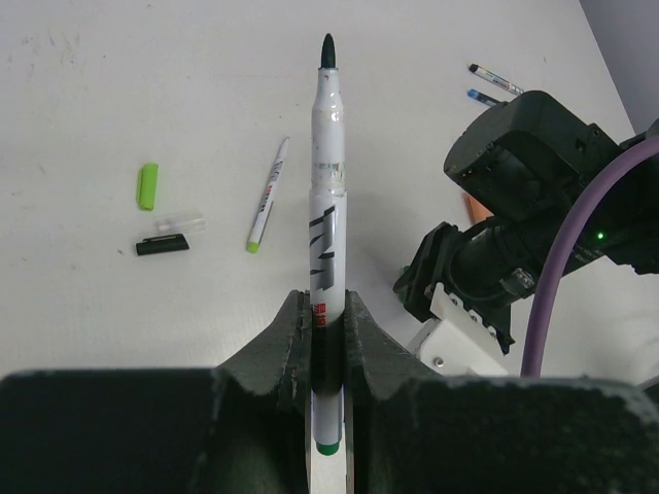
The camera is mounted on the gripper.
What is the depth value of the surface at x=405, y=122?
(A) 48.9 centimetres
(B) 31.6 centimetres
(A) 48.9 centimetres

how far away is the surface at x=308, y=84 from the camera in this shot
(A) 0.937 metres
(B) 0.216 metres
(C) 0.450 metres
(C) 0.450 metres

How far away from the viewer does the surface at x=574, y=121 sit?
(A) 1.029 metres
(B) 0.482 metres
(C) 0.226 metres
(C) 0.226 metres

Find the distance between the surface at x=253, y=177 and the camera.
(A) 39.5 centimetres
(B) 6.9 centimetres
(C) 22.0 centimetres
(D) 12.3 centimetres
(A) 39.5 centimetres

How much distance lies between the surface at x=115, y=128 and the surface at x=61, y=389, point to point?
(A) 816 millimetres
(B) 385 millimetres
(B) 385 millimetres

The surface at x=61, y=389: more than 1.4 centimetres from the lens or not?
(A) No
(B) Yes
(B) Yes

